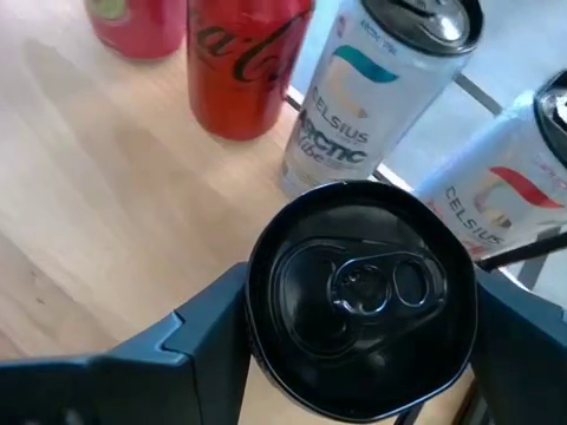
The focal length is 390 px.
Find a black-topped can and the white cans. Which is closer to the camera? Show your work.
Black-topped can: pixel (358, 300), depth ≈ 9.0 cm
White cans: pixel (373, 87), depth ≈ 15.3 cm
Compare the depths: 9.0 < 15.3
Closer to the camera: black-topped can
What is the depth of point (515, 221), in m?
0.170
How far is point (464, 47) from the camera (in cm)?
14.2
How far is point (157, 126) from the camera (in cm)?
26.7
